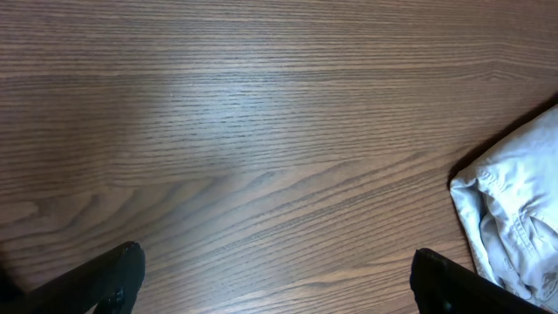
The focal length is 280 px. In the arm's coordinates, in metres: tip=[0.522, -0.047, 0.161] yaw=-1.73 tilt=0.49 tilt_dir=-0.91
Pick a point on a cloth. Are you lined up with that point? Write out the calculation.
Cloth: pixel (504, 187)
Going straight down, the gripper lands at: (213, 176)
Error right in the image ~ 0.327 m
Error up in the image ~ -0.022 m
Image right, in the arm's axes = (cos(yaw), sin(yaw)) = (cos(-1.73), sin(-1.73)) = (-0.159, -0.987)
Image up, in the arm's axes = (-sin(yaw), cos(yaw)) = (0.987, -0.159)
Move = error right * image right + error up * image up = 0.327 * (-0.159, -0.987) + (-0.022) * (0.987, -0.159) = (-0.074, -0.319) m
Goal = tip + move = (0.522, -0.047) + (-0.074, -0.319) = (0.448, -0.366) m
Distance to move = sqrt((-0.074)**2 + (-0.319)**2) = 0.327 m
Lined up (within 0.02 m)? 0.327 >= 0.02, so no
